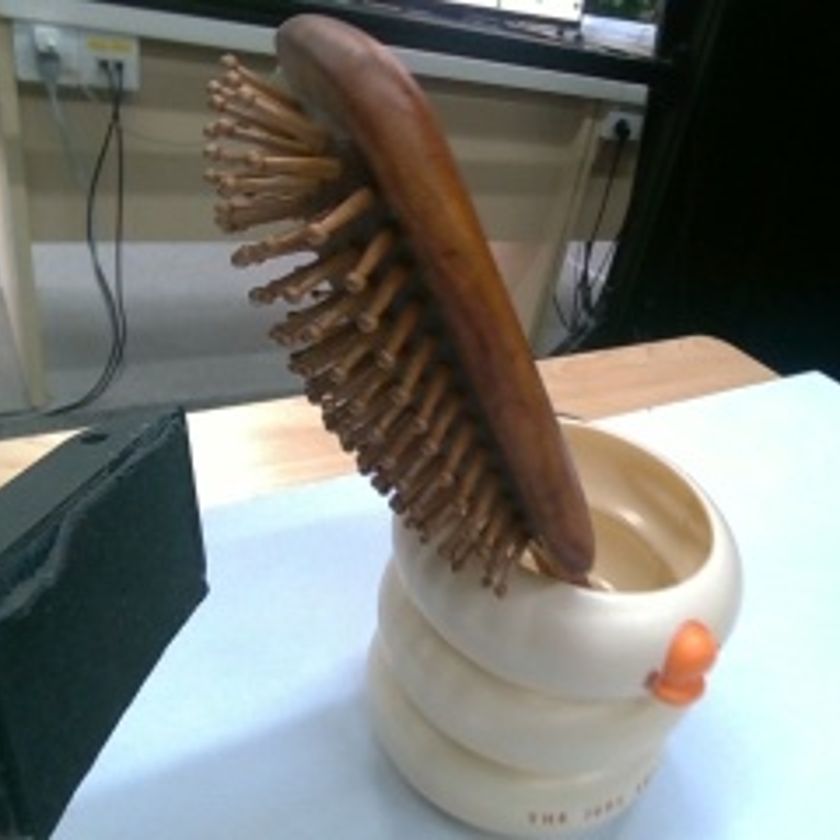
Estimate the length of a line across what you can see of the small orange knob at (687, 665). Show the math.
True size ≈ 2.0 cm
Endpoints: (666, 700), (708, 631)
Size in the image = √((708 - 666)² + (700 - 631)²) = 81 px
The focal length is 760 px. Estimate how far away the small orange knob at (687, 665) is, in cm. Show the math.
Depth = focal length × true size / size in the image = 760 × 2.0 / 81 = 18.8 cm
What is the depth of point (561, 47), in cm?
121.8
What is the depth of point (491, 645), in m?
0.192
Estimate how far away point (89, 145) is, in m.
1.240
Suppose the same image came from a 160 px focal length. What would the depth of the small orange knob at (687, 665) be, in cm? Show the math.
Depth = focal length × true size / size in the image = 160 × 2.0 / 81 = 4.0 cm
